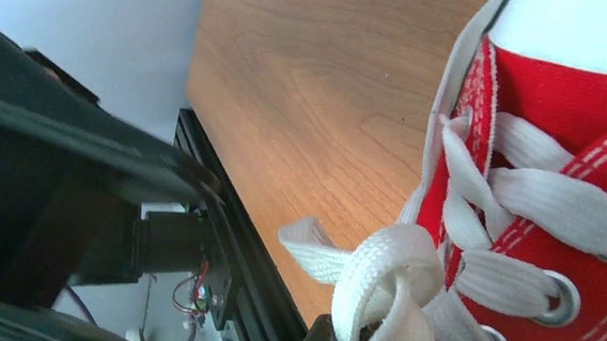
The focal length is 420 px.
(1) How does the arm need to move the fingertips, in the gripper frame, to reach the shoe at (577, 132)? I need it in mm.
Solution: Right 44 mm; up 46 mm; forward 6 mm
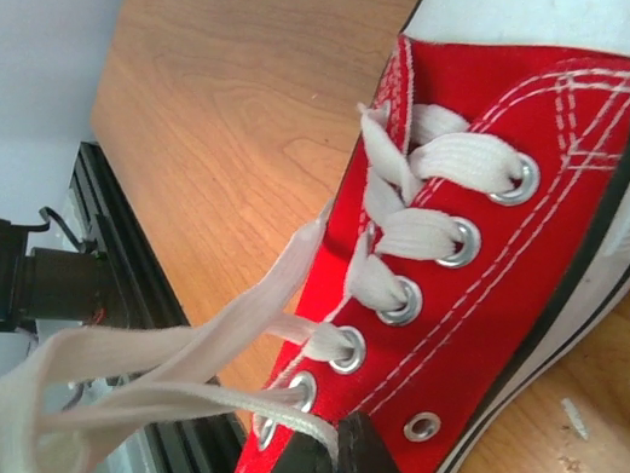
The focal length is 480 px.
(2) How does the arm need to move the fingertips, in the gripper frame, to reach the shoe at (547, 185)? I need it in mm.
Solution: Right 38 mm; up 48 mm; forward 13 mm
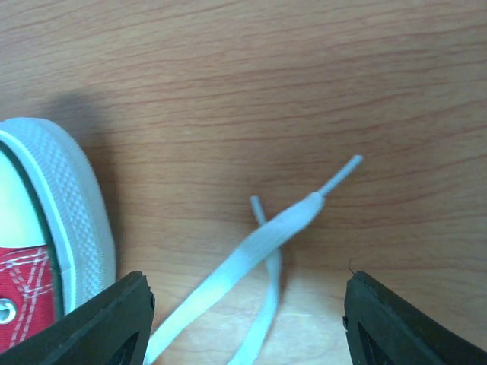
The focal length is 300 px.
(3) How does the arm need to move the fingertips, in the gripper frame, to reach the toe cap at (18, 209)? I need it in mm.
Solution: Left 90 mm; up 12 mm; forward 27 mm
